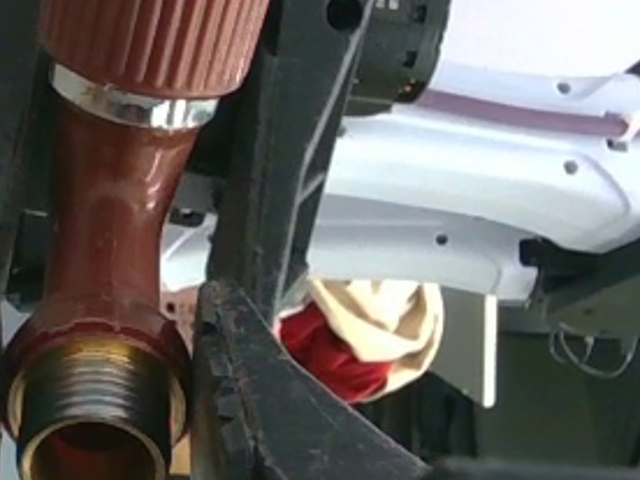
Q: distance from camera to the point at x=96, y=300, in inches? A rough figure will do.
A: 5
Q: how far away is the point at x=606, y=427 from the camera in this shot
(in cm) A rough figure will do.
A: 537
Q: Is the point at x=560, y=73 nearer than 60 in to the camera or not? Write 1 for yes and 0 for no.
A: 1
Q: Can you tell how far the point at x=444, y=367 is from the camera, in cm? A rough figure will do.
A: 120
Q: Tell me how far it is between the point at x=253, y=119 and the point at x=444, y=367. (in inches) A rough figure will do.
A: 41
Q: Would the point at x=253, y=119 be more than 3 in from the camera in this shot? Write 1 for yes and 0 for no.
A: 1
